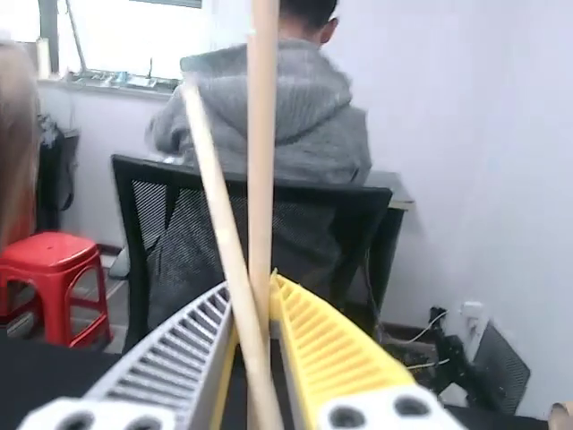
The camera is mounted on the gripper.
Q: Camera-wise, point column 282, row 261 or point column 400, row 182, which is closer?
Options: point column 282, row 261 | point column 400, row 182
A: point column 282, row 261
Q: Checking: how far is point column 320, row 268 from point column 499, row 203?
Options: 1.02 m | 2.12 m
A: 1.02 m
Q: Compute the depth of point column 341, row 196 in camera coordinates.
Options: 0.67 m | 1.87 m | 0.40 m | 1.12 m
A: 0.67 m
